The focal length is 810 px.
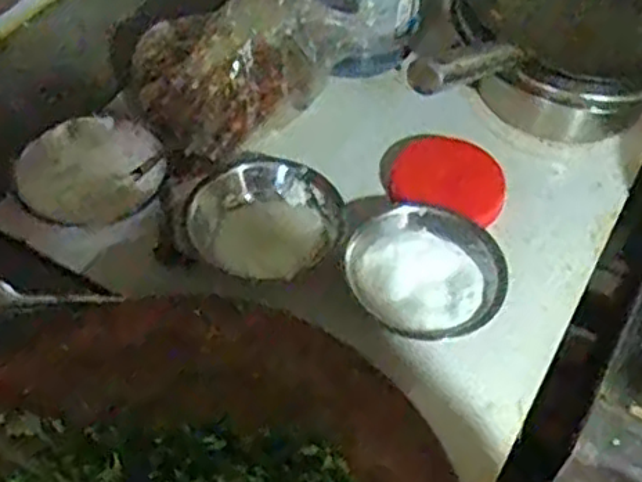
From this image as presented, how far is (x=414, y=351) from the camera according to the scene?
0.776 m

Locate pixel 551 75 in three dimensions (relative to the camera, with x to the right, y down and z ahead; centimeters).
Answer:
(25.5, -18.3, 88.3)

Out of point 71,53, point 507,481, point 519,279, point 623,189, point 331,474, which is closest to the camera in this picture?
point 331,474

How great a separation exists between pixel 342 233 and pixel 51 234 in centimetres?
30.8

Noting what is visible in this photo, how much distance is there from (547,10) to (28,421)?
0.810m

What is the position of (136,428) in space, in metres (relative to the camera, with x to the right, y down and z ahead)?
(-0.144, 0.146, 0.634)

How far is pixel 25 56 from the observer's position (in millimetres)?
1031

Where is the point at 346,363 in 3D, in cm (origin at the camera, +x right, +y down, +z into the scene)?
(2.1, 10.2, 67.3)

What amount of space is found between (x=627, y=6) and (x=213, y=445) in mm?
785

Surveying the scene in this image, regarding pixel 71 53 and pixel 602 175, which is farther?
pixel 71 53

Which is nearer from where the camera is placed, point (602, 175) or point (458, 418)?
point (458, 418)

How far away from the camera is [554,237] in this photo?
0.882m

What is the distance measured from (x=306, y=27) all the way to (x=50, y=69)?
373 mm

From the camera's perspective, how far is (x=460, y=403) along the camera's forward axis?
76.2cm

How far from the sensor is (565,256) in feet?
2.858

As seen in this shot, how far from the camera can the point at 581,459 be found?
2.299 ft

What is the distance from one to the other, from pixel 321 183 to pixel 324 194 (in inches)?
0.49

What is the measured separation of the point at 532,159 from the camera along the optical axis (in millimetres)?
962

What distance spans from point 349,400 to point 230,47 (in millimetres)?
432

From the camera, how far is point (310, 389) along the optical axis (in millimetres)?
661

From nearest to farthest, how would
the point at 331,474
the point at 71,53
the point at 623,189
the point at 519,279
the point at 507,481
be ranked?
the point at 331,474
the point at 519,279
the point at 623,189
the point at 71,53
the point at 507,481

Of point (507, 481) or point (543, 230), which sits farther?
point (507, 481)

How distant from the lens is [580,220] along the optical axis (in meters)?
0.904
